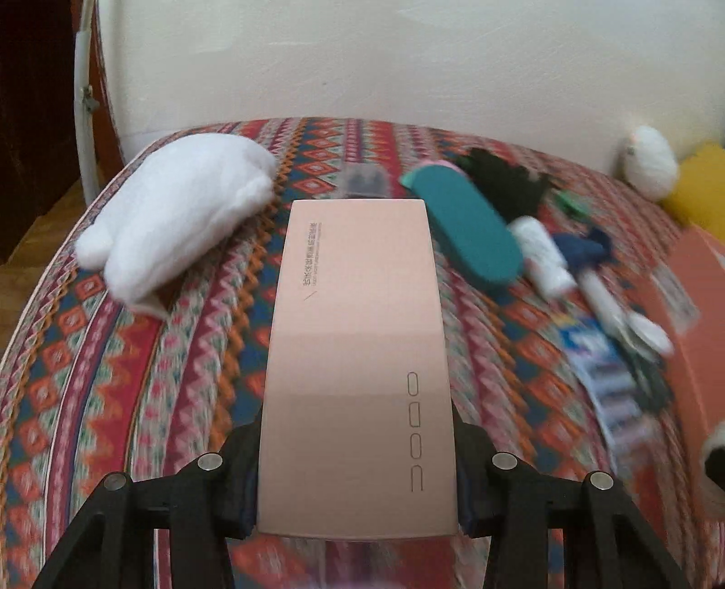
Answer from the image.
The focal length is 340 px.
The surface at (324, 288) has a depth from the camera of 10 cm.
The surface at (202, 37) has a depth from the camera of 45 cm.
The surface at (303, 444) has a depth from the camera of 7 cm.
